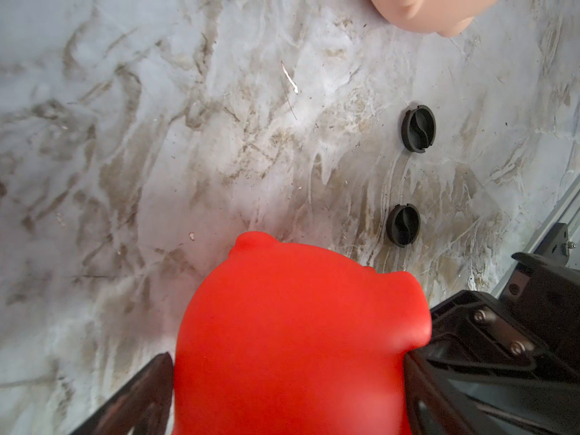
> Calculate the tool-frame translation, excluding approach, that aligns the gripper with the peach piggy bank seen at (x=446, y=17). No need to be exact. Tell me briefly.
Shift 89 mm right and 124 mm up.
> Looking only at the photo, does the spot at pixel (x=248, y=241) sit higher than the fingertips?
Yes.
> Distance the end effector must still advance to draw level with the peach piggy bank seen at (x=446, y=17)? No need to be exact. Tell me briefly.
111 mm or so.
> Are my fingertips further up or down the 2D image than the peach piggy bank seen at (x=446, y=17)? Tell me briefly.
In the 2D image, the fingertips appear further down.
